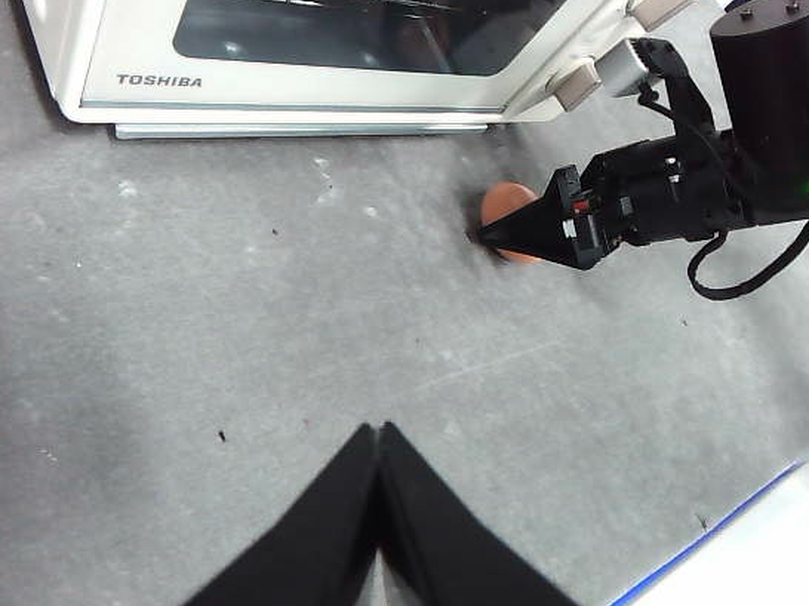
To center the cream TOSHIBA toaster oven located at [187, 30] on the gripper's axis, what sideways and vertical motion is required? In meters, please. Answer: 0.086 to the left, 0.070 up
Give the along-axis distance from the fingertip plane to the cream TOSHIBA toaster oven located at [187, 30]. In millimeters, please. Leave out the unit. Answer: 214
